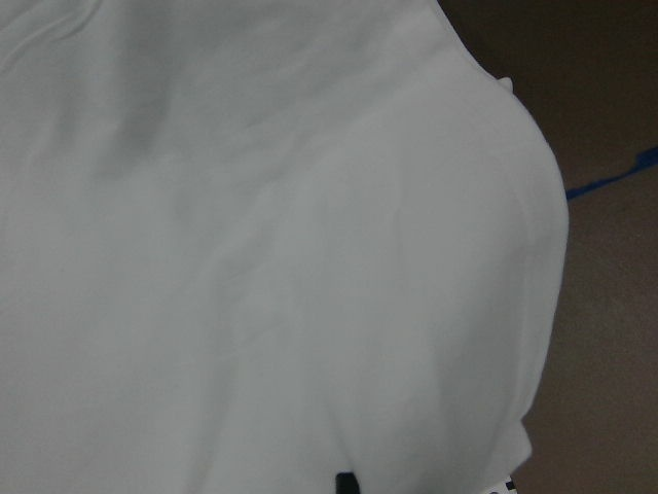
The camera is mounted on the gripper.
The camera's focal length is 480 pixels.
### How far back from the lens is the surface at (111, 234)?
About 30.6 cm from the camera.

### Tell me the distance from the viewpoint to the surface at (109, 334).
31.9 cm from the camera.

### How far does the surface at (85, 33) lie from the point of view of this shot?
Approximately 28.0 cm.

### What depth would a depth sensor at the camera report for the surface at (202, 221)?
30.0 cm, roughly.

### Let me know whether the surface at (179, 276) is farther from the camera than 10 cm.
Yes

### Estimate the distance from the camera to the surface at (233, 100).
28.2 cm.

